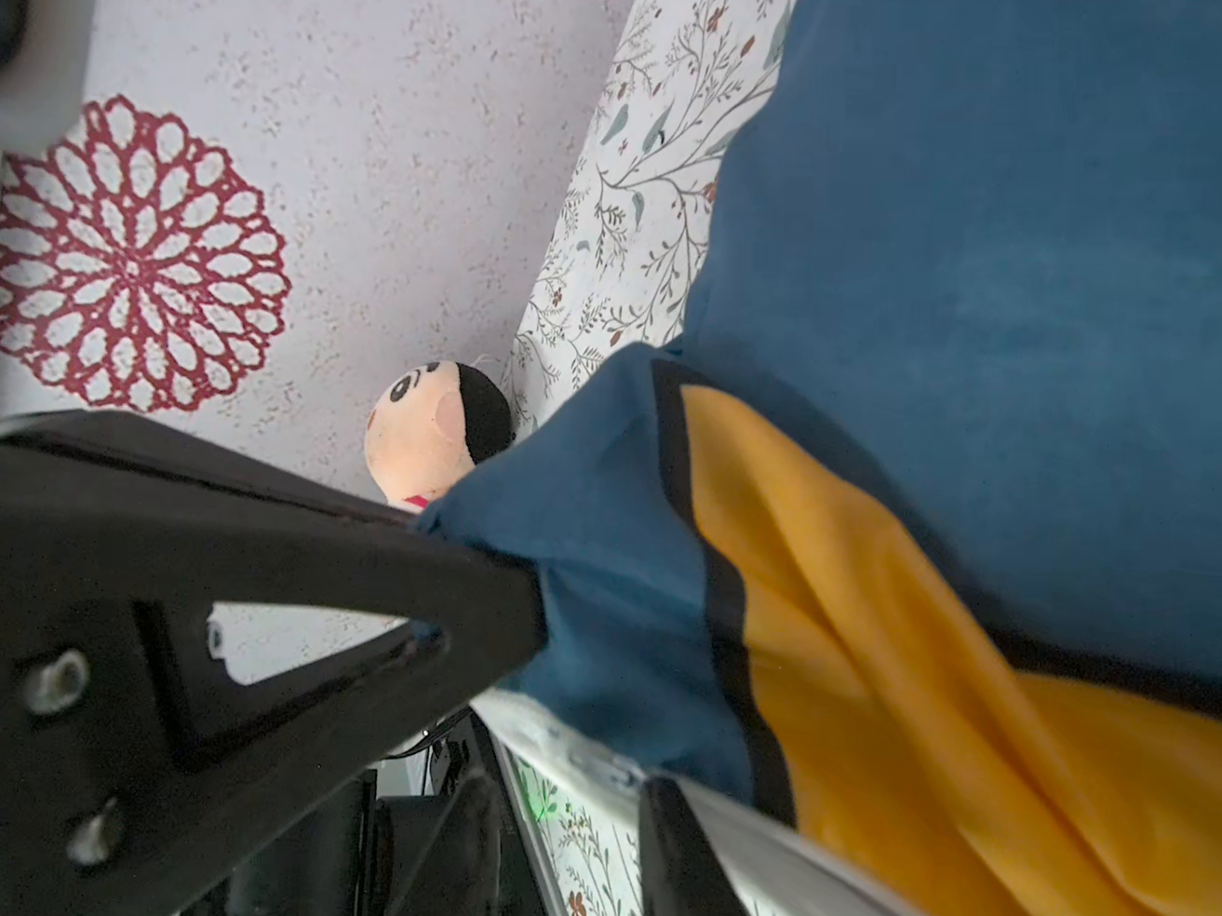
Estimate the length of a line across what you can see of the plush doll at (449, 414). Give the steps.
Physical size ≈ 10.7 cm
Edge pixels: (371, 473), (492, 382)
Apparent size = sqrt((492 - 371)^2 + (473 - 382)^2) = 151 px
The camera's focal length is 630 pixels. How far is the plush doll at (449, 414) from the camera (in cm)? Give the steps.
Distance from the camera = focal length * physical size / apparent size = 630 * 10.7 / 151 = 44.6 cm
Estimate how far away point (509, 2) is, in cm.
47.3
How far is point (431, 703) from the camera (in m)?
0.091
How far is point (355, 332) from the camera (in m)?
0.537
